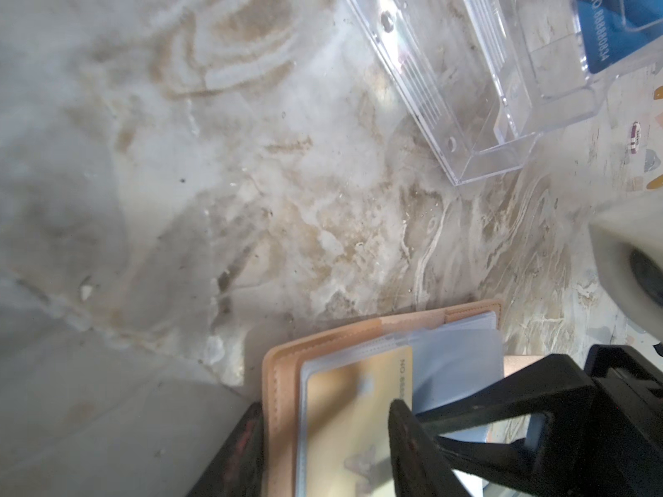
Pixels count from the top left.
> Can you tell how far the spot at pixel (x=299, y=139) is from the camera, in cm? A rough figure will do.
I'd say 10 cm.
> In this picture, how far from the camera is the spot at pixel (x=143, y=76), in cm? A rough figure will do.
It's about 7 cm away.
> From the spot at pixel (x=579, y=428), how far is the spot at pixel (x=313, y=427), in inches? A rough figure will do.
Looks like 4 in.
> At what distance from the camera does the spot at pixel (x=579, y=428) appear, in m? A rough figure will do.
Estimated at 0.11 m.
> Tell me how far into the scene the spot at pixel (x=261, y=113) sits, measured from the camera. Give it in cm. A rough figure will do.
Looks like 9 cm.
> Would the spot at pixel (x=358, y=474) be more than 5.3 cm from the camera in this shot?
yes
